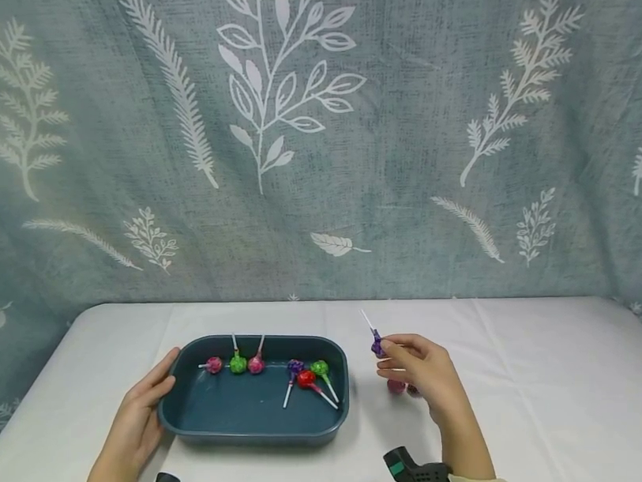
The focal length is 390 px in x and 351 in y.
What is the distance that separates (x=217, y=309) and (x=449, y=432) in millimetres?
472

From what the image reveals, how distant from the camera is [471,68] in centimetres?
46.9

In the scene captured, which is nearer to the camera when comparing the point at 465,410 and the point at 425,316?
the point at 465,410

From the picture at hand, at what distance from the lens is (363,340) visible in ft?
2.14

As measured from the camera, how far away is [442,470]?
0.38m

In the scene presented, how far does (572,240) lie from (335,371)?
46.3 centimetres

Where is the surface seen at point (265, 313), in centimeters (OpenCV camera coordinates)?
(-10.3, 14.8, 71.4)

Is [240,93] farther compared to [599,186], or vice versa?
[599,186]

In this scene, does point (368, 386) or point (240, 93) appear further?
point (368, 386)

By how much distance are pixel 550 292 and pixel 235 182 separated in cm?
61.4

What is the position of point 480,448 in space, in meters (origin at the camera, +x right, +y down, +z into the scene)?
(0.156, 0.227, 0.380)

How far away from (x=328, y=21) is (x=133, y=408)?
1.788ft

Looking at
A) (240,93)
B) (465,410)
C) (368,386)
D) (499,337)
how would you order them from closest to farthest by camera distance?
(465,410)
(240,93)
(368,386)
(499,337)

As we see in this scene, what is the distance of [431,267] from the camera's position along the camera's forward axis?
2.249ft

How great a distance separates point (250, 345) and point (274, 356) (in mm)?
47

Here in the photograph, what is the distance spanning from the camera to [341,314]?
70.7 centimetres

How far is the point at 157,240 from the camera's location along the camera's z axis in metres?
0.64

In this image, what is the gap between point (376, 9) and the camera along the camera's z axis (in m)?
0.42

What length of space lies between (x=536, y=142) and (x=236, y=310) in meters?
0.57

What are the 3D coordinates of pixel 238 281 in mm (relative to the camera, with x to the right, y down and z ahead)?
(-149, 81, 698)

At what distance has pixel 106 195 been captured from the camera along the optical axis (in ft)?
1.86

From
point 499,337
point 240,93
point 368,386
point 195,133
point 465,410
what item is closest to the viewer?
point 465,410

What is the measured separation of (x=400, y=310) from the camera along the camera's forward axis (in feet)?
2.39
